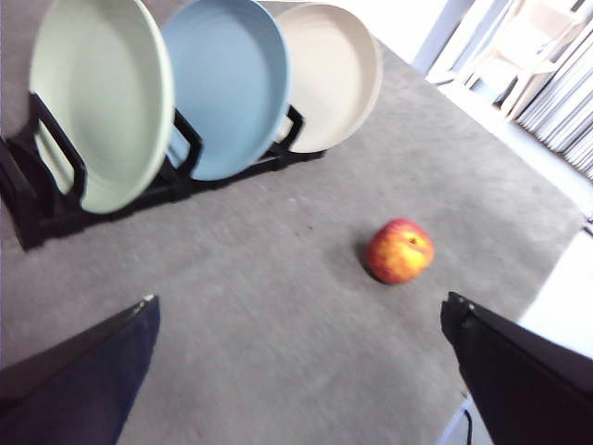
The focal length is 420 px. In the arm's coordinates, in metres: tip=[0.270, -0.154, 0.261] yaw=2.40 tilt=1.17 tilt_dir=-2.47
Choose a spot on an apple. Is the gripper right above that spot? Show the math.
Apple: pixel (401, 251)
Spot straight below the gripper: below the image
Gap right in the image ≈ 0.185 m
Gap up in the image ≈ 0.235 m
Image right, in the arm's axes = (cos(yaw), sin(yaw)) = (cos(2.40), sin(2.40)) = (-0.737, 0.675)
Image up, in the arm's axes = (-sin(yaw), cos(yaw)) = (-0.675, -0.737)
Move = gap right × image right + gap up × image up = 0.185 × (-0.737, 0.675) + 0.235 × (-0.675, -0.737) = (-0.295, -0.048) m
New position = tip + move = (0.270, -0.154) + (-0.295, -0.048) = (-0.025, -0.202) m
Length of the move = √((-0.295)² + (-0.048)²) = 0.299 m
Lined up (within 0.02 m)? 0.299 ≥ 0.02, so no
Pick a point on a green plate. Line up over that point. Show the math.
Green plate: pixel (101, 96)
Spot straight below the gripper: below the image
Gap right in the image ≈ -0.151 m
Gap up in the image ≈ 0.297 m
Image right, in the arm's axes = (cos(yaw), sin(yaw)) = (cos(2.40), sin(2.40)) = (-0.737, 0.675)
Image up, in the arm's axes = (-sin(yaw), cos(yaw)) = (-0.675, -0.737)
Move = gap right × image right + gap up × image up = -0.151 × (-0.737, 0.675) + 0.297 × (-0.675, -0.737) = (-0.089, -0.321) m
New position = tip + move = (0.270, -0.154) + (-0.089, -0.321) = (0.181, -0.475) m
Length of the move = √((-0.089)² + (-0.321)²) = 0.333 m
Lined up already (within 0.02 m)? 0.333 ≥ 0.02, so no
